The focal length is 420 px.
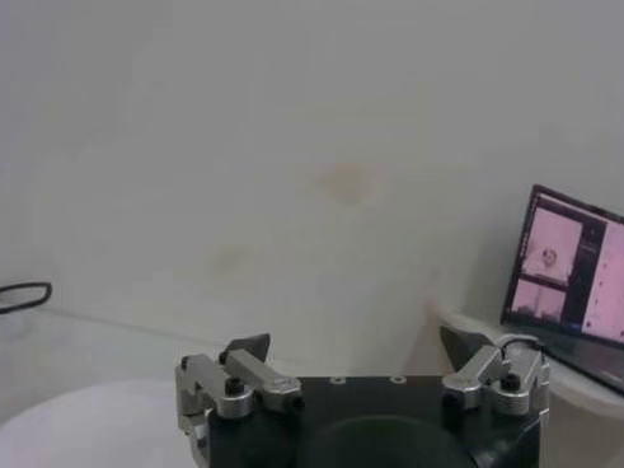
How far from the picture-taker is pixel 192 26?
642 millimetres

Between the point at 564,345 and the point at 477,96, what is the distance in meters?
0.440

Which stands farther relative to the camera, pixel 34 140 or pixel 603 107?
pixel 603 107

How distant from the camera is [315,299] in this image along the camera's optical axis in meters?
0.712

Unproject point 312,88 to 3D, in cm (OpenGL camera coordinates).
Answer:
(0.1, 23.3, -67.9)

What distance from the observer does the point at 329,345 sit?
0.722m

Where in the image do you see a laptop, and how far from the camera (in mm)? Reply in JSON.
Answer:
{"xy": [591, 275], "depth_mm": 716}

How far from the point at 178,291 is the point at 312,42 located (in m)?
0.446

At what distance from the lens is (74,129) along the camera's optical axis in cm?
63.2

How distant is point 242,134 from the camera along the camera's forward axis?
2.190ft

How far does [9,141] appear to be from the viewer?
62.0 cm

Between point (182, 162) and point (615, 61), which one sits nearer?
point (182, 162)

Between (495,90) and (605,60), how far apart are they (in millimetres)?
244

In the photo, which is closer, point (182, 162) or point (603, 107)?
point (182, 162)

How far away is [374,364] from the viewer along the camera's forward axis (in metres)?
0.739

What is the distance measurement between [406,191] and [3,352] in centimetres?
59.7

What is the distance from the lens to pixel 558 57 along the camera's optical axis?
74.6cm

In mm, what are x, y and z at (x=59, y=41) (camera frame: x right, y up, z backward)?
(-355, 271, -619)
